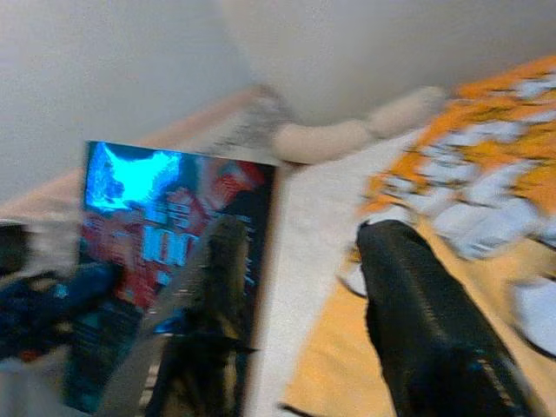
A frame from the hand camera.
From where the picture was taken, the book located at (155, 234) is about 9 in away.
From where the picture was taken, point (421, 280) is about 3 in away.
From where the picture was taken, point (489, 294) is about 15 in away.
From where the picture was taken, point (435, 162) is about 32 in away.
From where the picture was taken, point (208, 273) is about 3 in away.
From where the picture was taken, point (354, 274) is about 21 in away.
